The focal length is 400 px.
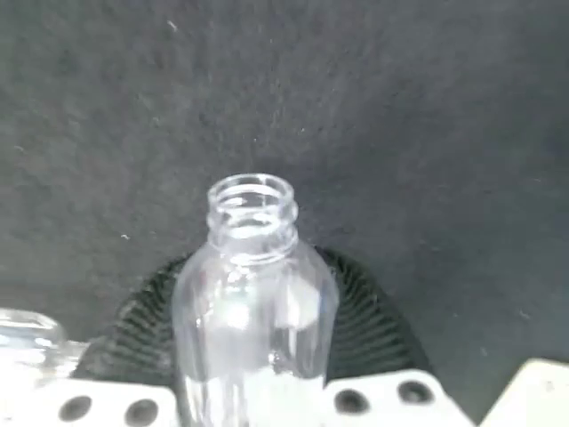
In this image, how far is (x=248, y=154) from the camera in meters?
0.150

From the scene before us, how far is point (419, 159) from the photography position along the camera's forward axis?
15.3 centimetres

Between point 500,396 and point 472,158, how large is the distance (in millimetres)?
131

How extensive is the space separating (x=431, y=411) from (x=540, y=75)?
4.87 inches

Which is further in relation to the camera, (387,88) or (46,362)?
(46,362)

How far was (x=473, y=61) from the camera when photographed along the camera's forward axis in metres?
0.138

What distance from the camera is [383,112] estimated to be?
0.475 ft

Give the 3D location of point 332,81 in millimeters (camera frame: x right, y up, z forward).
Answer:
(18, 45, 140)

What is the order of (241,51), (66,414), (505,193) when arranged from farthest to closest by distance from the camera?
1. (505,193)
2. (241,51)
3. (66,414)

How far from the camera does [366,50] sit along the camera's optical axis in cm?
13.6

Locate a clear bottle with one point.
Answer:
(251,277)

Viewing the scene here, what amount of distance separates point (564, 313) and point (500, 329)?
30 millimetres

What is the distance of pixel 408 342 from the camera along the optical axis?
9.2 cm

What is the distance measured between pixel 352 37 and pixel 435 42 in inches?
1.09

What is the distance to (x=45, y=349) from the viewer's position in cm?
18.2

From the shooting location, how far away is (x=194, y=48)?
134mm

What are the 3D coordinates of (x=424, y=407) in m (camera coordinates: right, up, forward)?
(0.027, -0.037, 0.076)

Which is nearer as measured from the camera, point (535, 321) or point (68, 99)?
point (68, 99)
